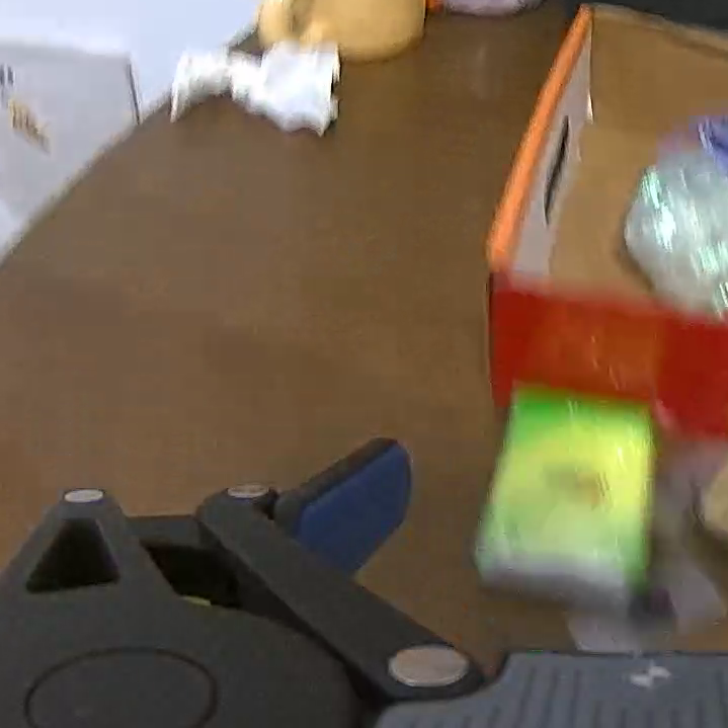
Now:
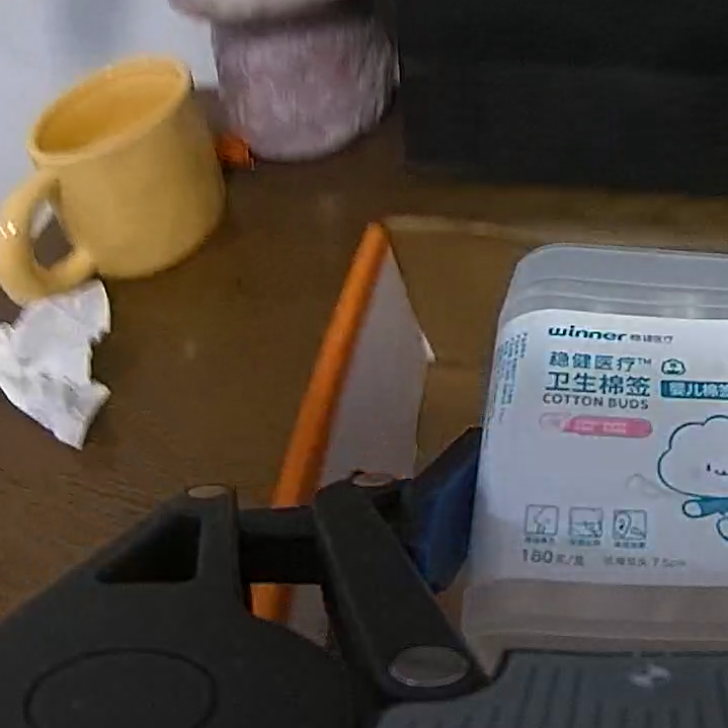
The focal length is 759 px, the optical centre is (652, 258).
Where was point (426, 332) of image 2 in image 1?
[593, 98]
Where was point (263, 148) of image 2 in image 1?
[454, 0]
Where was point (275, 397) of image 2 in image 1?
[476, 125]
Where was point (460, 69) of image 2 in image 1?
out of view
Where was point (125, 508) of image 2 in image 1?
[355, 168]
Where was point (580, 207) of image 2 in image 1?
hidden
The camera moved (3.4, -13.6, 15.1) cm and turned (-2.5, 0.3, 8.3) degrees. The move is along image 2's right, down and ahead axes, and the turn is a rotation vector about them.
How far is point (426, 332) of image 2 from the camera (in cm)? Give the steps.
Match in image 1: (593, 98)
Lens distortion: too large to triangulate
Estimated depth ~ 27.7 cm
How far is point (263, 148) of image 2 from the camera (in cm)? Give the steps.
Match in image 1: (454, 0)
Lens distortion: too large to triangulate
Estimated depth ~ 38.5 cm
